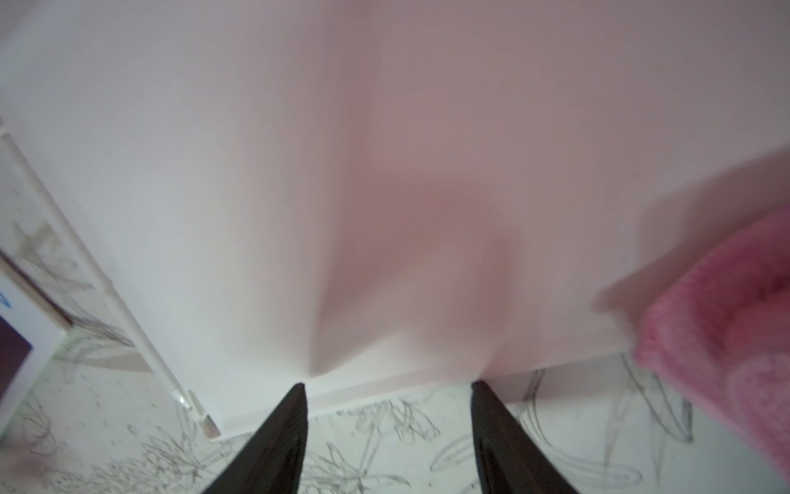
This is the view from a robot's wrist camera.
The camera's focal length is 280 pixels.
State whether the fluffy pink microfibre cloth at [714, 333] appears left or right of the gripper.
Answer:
right
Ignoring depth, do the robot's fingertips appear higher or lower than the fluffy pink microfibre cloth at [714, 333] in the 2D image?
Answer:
lower
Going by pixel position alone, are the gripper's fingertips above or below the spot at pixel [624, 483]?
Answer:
above
